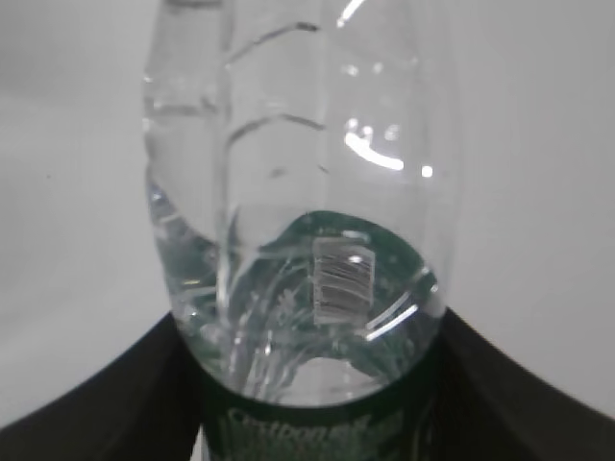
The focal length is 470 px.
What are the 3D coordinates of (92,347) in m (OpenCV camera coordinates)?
(-0.141, 0.087, 0.308)

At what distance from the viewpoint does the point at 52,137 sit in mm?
254

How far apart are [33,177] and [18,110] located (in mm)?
34

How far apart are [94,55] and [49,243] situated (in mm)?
112

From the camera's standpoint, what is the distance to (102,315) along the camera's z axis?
0.315 m

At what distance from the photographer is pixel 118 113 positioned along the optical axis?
1.009 ft

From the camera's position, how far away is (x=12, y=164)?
0.231m

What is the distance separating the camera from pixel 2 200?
0.742 ft

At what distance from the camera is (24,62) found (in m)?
0.231

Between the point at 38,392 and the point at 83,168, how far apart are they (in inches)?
5.06

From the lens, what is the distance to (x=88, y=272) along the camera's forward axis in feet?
0.972

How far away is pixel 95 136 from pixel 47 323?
11.1 centimetres

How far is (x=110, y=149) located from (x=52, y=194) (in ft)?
0.183

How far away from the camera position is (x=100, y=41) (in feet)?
0.928

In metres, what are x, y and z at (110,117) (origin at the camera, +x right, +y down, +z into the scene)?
(-0.126, -0.060, 0.299)

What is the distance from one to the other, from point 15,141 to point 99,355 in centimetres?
15.5

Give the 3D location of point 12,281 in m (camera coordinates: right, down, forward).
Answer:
(-0.149, 0.034, 0.238)

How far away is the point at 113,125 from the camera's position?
11.99 inches
